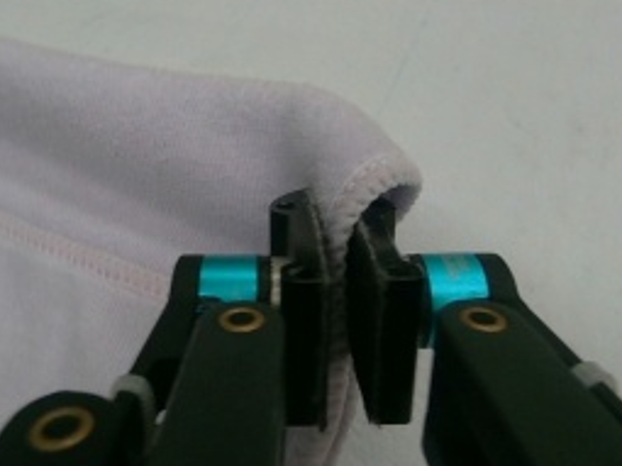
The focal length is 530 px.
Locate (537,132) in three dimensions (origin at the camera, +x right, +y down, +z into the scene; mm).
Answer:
(72, -32, 173)

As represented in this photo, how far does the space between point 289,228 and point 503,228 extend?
0.085 meters

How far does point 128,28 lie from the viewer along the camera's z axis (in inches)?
8.69

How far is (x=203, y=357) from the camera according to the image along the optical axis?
0.061 m

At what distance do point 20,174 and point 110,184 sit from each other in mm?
37

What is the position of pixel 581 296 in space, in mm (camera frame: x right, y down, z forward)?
(71, 17, 145)

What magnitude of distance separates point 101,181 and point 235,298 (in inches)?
3.85

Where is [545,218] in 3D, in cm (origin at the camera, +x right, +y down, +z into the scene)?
(6.7, -0.4, 15.7)

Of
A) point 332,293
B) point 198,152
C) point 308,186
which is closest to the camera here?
point 332,293

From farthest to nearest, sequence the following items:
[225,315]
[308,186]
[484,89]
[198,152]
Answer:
[484,89] → [198,152] → [308,186] → [225,315]

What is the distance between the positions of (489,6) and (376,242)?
0.159 meters

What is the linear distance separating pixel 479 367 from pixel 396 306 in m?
0.017

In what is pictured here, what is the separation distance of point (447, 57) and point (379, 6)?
0.130 ft

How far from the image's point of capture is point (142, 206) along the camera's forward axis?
15.3 cm

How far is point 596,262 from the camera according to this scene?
0.149 metres

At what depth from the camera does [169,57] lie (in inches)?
8.19

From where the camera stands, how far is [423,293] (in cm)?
7.9

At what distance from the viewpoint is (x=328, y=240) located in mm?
97

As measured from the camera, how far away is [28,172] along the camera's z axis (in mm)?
167

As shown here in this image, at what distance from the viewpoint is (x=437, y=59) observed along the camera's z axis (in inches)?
7.61

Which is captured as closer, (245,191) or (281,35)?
(245,191)

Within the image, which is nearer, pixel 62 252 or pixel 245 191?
pixel 245 191

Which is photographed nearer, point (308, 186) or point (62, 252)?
point (308, 186)
